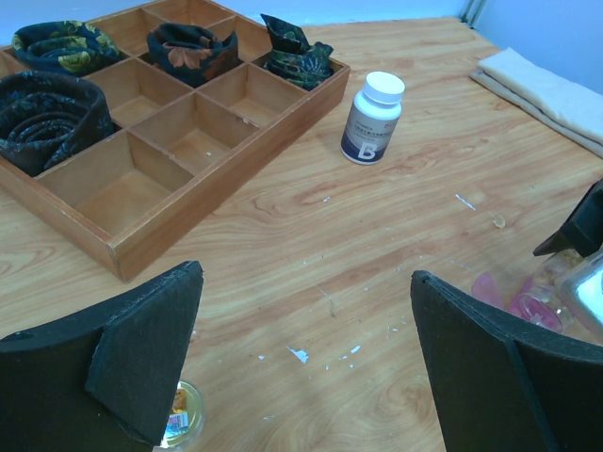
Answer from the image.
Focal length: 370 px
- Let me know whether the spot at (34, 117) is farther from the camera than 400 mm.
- No.
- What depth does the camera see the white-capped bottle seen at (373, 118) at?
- Approximately 362 mm.
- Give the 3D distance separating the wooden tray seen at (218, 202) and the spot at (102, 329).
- Approximately 260 mm.
